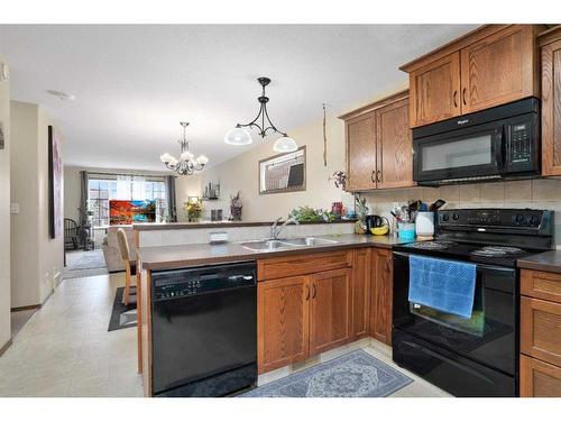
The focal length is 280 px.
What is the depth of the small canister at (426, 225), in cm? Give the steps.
Edge pixels: (425, 211), (425, 239)
True size: about 23.0 cm
Apparent size = 239 - 211 = 28 px
Distance from the camera = focal length * true size / apparent size = 280 * 23.0 / 28 = 230.0 cm
